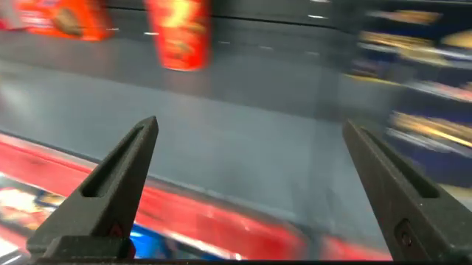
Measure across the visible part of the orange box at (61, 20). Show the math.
Physical size ~ 18.0 cm
Edges: (22, 20), (110, 20)
Size in the image = 110 - 22 = 88 px
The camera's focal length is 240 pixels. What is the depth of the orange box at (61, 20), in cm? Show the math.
Depth = focal length * physical size / size in the image = 240 * 18.0 / 88 = 49.1 cm
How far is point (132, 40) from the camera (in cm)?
45.8
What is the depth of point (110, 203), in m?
0.074
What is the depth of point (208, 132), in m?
0.289
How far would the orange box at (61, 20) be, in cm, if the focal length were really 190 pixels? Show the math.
Depth = focal length * physical size / size in the image = 190 * 18.0 / 88 = 38.9 cm
